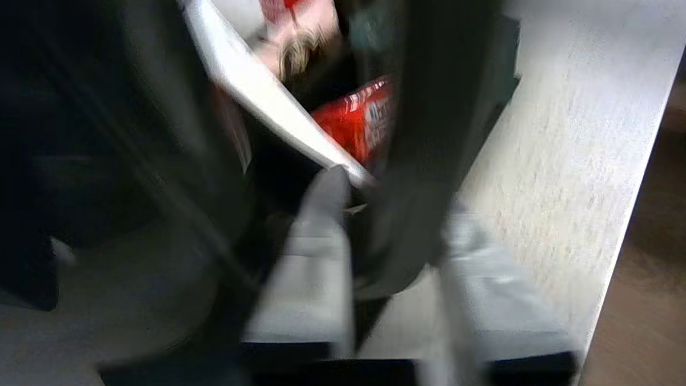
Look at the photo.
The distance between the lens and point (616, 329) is 86 cm.
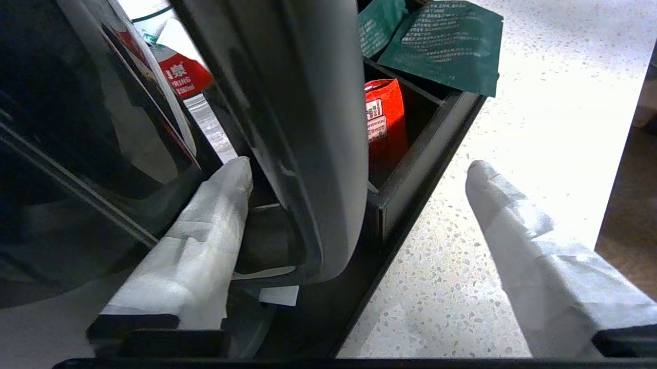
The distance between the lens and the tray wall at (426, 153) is 18 cm.
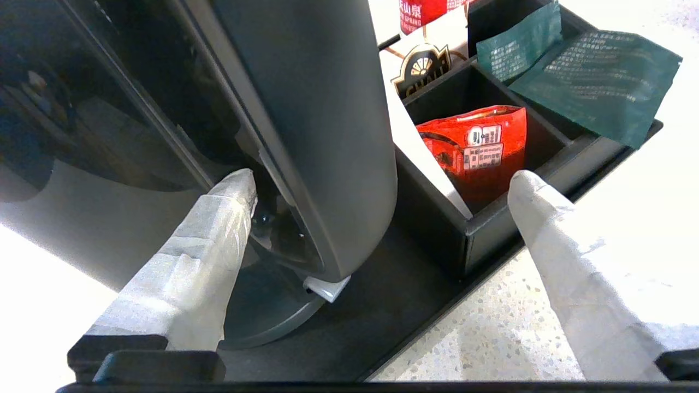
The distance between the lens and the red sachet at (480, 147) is 21 cm.
